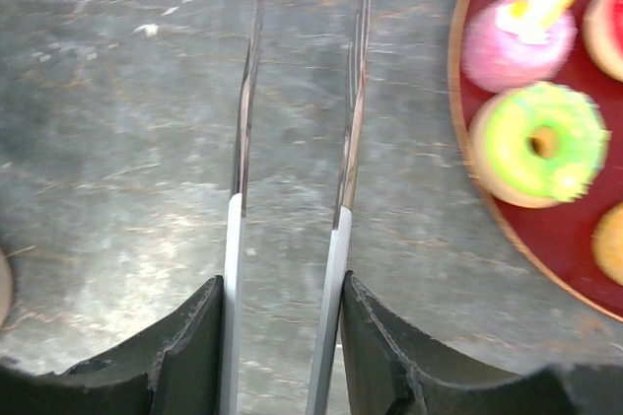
### With the camera turning rightward, would whatever is at the centre of the current view leave the shot later or earlier than the purple pastry?
earlier

### If the purple pastry were nudged away from the picture's centre line, which way would it travel, left or right?
right

